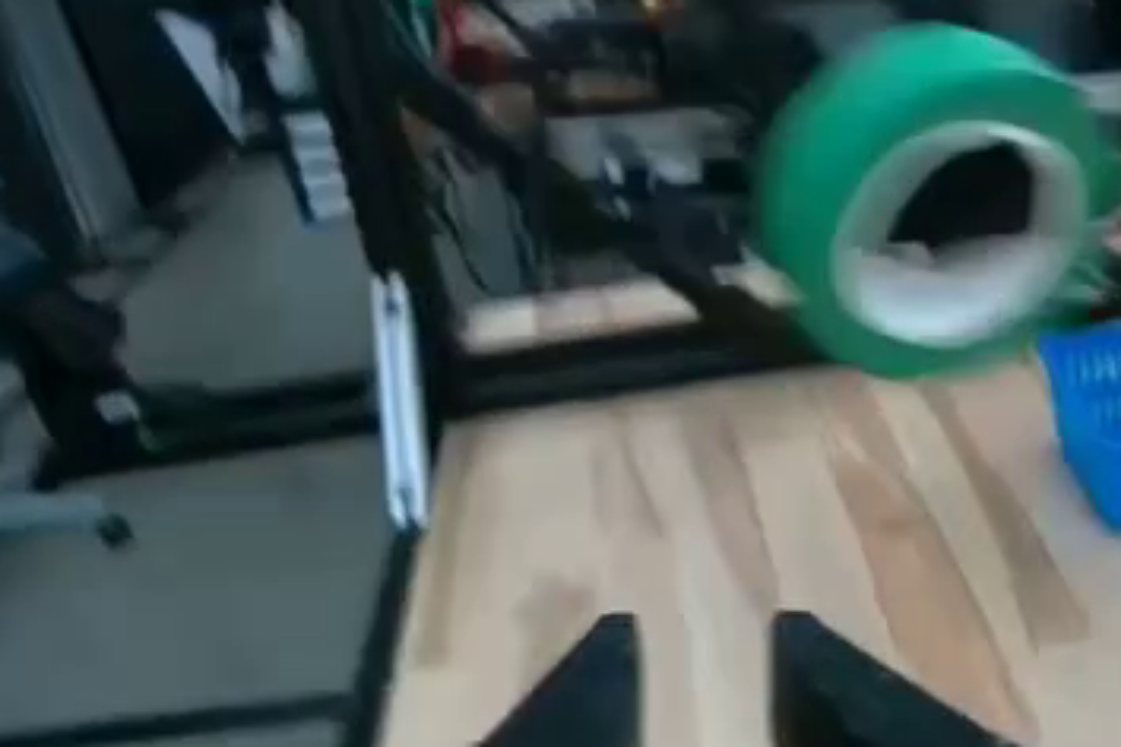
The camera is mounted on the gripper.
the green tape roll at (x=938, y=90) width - 2.8 in
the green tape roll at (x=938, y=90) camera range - 8.1 in
